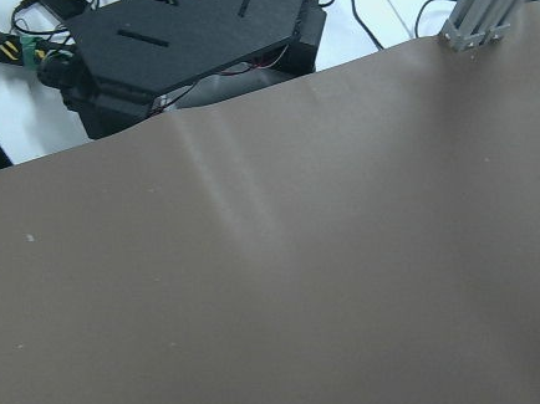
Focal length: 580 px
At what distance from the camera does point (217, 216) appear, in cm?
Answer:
Point (217, 216) sits about 53.1 centimeters away.
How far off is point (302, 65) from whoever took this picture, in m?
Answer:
The camera is 0.684 meters from point (302, 65).
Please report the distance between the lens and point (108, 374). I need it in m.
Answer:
Close to 0.469 meters.
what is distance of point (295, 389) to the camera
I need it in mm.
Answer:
I'd estimate 478 millimeters.
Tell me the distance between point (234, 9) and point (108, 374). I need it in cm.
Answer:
They're about 37.9 centimeters apart.
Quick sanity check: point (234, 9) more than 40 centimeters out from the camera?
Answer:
Yes
